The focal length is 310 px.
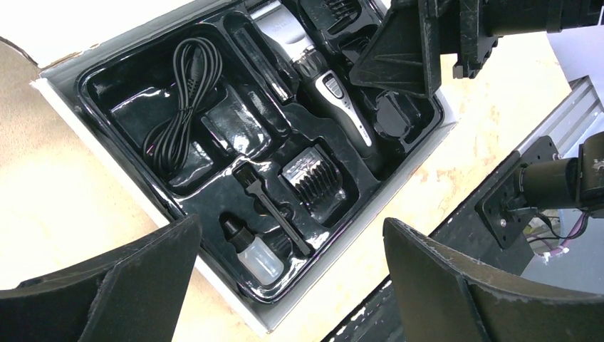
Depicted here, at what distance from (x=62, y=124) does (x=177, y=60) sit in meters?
0.095

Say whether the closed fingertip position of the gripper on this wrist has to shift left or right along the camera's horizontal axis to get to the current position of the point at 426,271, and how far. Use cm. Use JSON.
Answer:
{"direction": "right", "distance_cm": 4.6}

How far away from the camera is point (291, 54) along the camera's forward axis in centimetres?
25.4

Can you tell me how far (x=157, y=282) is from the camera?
10.5 cm

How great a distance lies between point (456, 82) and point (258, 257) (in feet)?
1.153

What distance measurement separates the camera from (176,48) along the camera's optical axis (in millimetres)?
214

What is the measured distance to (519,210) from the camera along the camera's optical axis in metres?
0.393

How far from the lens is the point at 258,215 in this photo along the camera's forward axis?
8.55 inches

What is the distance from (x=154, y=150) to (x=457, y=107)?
0.363 metres

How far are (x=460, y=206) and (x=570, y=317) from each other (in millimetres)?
364

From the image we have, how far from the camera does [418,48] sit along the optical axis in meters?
0.205

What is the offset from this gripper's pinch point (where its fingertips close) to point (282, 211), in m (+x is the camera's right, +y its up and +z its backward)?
(-0.010, -0.003, -0.077)

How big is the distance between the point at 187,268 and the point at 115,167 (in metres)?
0.084

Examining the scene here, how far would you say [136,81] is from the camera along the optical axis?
0.692 ft

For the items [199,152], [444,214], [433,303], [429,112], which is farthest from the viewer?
[444,214]

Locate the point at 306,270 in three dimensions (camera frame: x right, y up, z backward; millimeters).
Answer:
(0, -70, -222)

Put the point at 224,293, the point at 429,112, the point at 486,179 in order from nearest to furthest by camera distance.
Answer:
the point at 224,293 < the point at 429,112 < the point at 486,179

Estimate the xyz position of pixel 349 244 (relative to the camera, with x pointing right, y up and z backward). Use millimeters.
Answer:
(34, -56, -242)

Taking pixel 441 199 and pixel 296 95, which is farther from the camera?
pixel 441 199

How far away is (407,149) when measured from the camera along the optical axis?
0.288 metres

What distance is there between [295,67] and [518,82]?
39.9cm

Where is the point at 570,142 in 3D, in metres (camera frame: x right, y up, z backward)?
(0.431, 0.052, -0.495)

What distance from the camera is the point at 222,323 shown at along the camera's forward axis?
0.245m

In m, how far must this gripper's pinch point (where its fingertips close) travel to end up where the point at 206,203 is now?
0.080

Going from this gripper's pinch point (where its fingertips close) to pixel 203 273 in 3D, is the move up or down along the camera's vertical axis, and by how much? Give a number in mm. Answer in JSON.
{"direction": "down", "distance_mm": 37}

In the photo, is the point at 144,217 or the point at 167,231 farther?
the point at 144,217

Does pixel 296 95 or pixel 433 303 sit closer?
pixel 433 303
